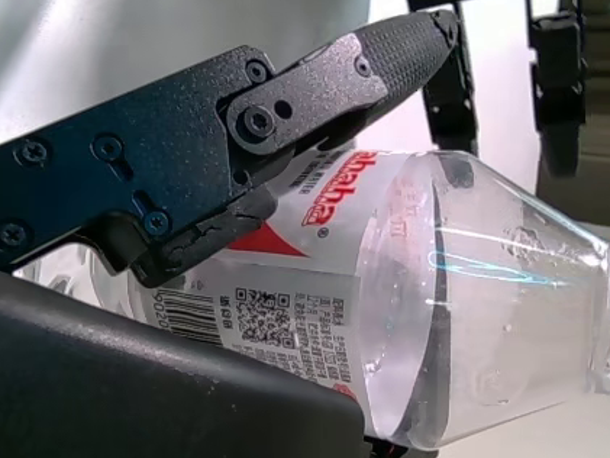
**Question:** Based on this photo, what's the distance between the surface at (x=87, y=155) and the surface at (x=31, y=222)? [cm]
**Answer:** 1.1 centimeters

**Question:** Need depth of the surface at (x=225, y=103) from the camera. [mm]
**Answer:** 89 millimeters

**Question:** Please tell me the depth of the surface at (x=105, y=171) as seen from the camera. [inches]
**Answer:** 3.1 inches

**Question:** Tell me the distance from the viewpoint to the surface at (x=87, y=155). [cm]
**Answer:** 7.7 centimeters

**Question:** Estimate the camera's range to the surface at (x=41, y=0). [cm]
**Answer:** 16.0 centimeters

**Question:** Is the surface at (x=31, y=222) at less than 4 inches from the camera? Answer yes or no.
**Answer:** yes

